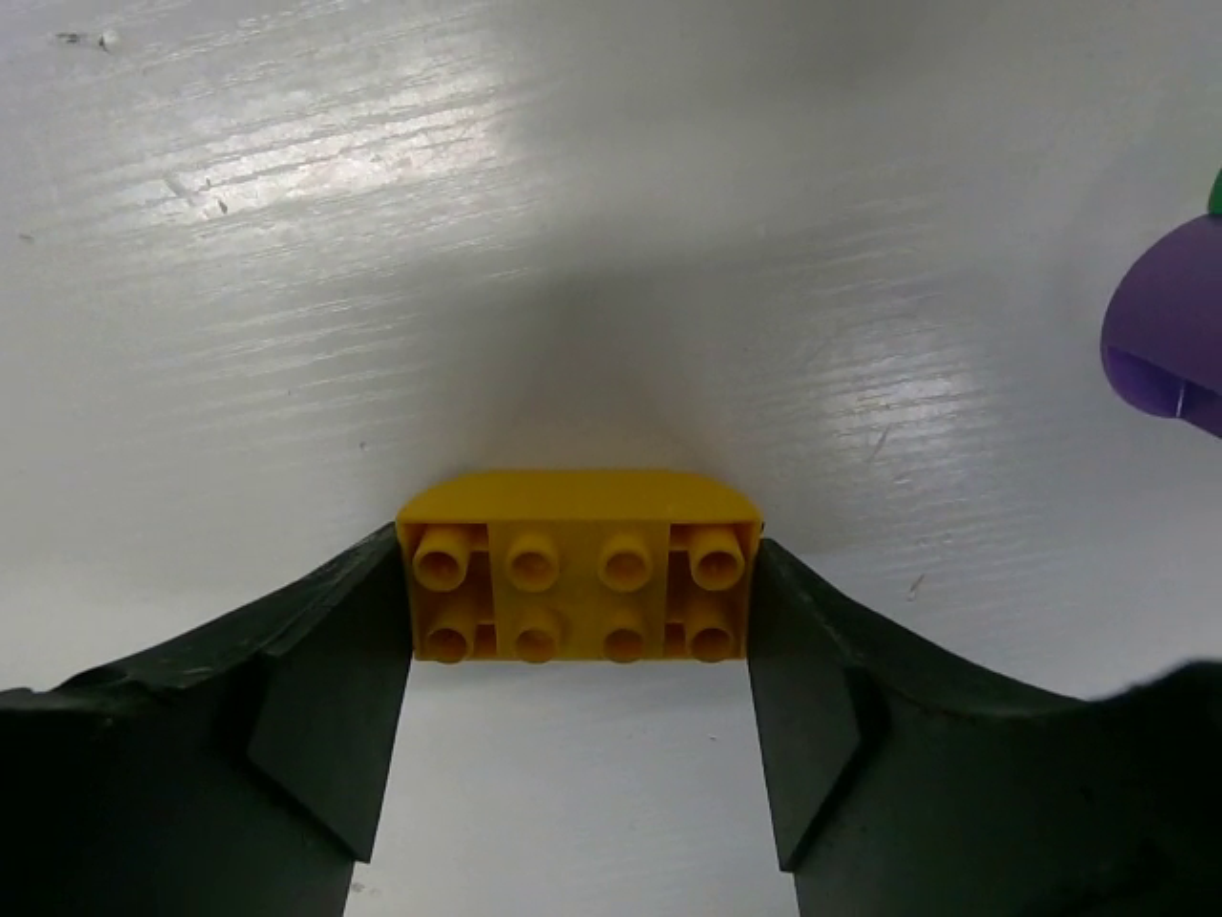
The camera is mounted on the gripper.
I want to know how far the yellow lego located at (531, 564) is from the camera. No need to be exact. 13 centimetres
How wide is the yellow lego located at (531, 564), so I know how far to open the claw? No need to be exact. 4 centimetres
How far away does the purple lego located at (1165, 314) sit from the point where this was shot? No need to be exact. 12 centimetres
